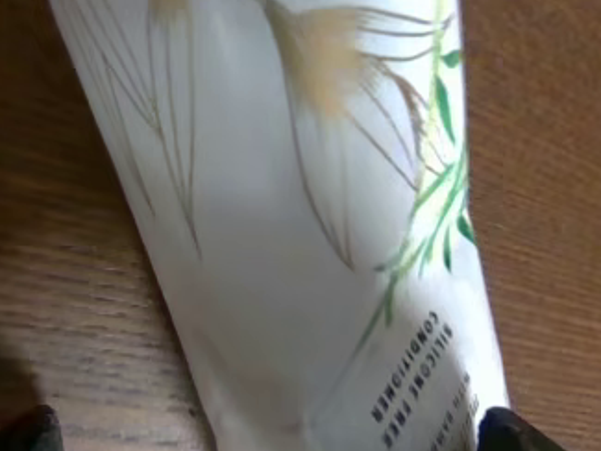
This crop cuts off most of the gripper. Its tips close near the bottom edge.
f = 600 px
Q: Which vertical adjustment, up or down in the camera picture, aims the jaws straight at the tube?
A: up
